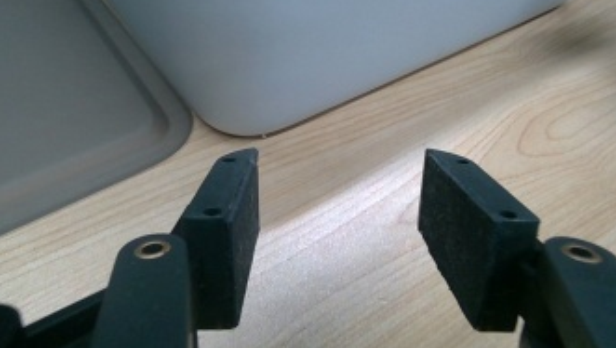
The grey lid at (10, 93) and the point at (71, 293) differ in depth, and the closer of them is the point at (71, 293).
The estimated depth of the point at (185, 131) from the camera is 7.2 in.
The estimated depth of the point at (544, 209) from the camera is 6.7 in.
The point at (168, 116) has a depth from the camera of 7.4 in.
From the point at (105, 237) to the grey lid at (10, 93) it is 4.0 in.
